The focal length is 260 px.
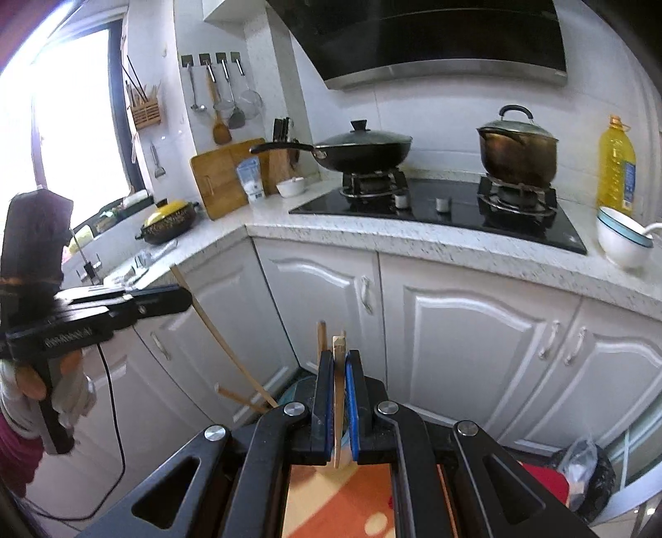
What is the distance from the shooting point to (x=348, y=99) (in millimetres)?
849

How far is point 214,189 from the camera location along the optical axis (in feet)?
2.890

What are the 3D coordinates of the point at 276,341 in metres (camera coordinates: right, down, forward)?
(-0.232, 0.195, 1.006)

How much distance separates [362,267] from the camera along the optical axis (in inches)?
23.18

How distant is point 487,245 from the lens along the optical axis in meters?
0.382

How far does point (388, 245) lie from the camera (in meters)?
0.485

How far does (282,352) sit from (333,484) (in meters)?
0.748

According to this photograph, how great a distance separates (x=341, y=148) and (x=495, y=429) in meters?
0.966

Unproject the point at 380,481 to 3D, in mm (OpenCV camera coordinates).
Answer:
(77, 309, 332)

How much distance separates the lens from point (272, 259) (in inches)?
31.10

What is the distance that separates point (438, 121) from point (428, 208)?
49.6 centimetres

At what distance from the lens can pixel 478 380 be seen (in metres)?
0.565

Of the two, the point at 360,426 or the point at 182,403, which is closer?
the point at 360,426

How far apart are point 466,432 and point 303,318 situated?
83.3cm

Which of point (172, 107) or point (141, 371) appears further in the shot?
point (172, 107)

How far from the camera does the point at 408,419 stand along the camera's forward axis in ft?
0.236

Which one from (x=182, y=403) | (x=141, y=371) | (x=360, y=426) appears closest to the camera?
(x=360, y=426)

